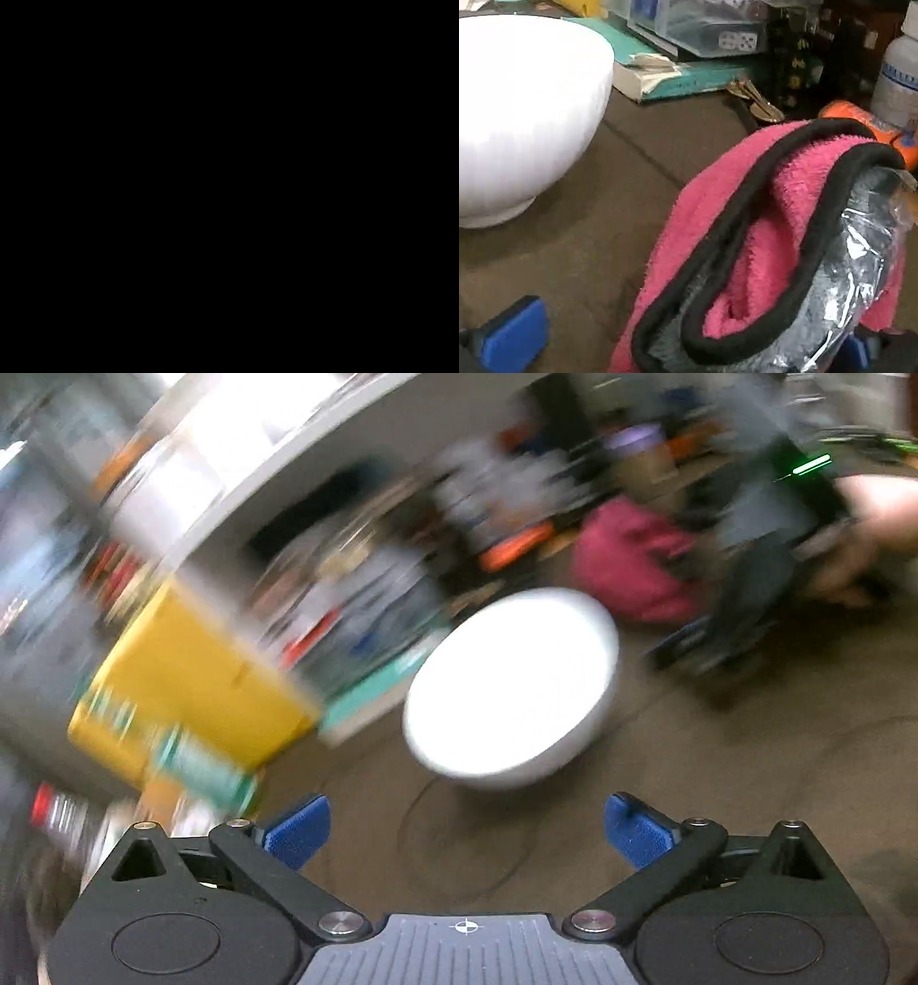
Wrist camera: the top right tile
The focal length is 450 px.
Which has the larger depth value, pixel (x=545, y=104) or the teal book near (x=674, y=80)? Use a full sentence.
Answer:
Comparing pixel (x=545, y=104) with the teal book near (x=674, y=80), the object at greater depth is the teal book near (x=674, y=80).
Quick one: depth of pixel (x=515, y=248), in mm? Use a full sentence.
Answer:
The distance from the camera to pixel (x=515, y=248) is 174 mm.
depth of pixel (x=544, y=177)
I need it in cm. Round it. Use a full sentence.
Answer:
The estimated depth of pixel (x=544, y=177) from the camera is 16 cm.
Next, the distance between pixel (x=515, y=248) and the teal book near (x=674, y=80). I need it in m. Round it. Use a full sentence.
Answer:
distance from pixel (x=515, y=248) to the teal book near (x=674, y=80) is roughly 0.16 m
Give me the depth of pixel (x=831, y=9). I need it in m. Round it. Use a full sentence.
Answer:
Along the camera's viewing axis, pixel (x=831, y=9) is 0.28 m out.
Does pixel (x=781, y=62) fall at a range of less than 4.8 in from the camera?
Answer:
No
